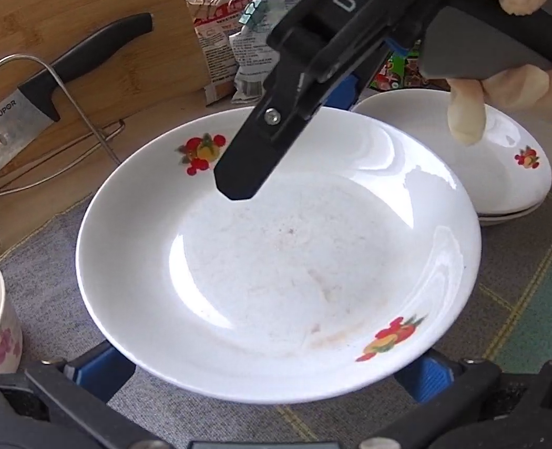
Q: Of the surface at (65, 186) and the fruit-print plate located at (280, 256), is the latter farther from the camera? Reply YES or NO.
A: NO
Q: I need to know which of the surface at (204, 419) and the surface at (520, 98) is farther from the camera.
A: The surface at (204, 419)
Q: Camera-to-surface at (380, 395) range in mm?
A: 194 millimetres
